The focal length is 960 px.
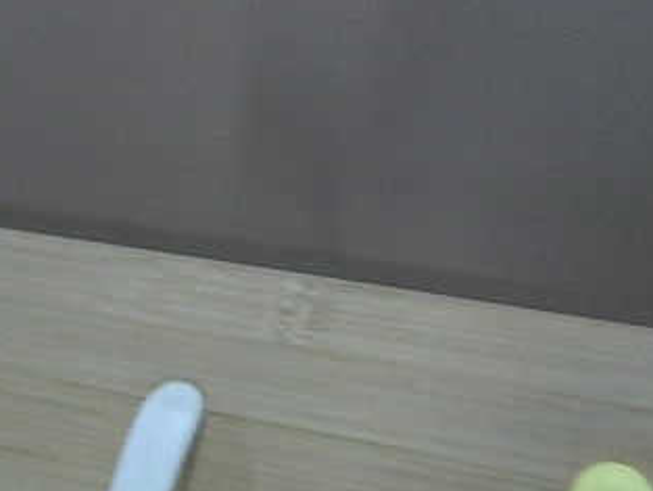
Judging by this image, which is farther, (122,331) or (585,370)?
(122,331)

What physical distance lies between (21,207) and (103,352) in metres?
0.068

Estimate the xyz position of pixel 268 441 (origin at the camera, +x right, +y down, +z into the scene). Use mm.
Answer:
(-15, 52, 266)

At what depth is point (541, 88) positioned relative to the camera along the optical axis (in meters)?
0.268

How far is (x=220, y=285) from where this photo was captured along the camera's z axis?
0.268 metres

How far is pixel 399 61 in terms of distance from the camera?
279mm

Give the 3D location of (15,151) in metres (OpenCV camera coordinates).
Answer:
(-0.101, -0.031, 0.319)

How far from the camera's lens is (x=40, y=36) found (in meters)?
0.315

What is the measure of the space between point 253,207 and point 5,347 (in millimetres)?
82

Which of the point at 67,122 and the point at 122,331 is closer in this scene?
the point at 122,331

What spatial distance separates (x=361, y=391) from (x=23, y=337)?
0.101 m

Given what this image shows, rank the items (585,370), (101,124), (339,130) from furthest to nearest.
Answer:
(101,124)
(339,130)
(585,370)

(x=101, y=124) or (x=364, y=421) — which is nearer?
(x=364, y=421)

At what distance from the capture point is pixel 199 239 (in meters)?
0.301

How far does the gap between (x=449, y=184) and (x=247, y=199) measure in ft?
0.206

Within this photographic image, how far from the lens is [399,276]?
0.928ft

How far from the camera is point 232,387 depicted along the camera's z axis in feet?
0.882

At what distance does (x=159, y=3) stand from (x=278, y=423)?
0.443ft

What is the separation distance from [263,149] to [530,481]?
4.80 inches

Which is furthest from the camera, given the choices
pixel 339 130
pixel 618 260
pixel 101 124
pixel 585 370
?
pixel 101 124

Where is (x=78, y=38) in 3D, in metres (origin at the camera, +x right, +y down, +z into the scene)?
(-0.080, -0.067, 0.311)

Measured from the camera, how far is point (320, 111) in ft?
0.942

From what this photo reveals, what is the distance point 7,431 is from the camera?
0.289 m
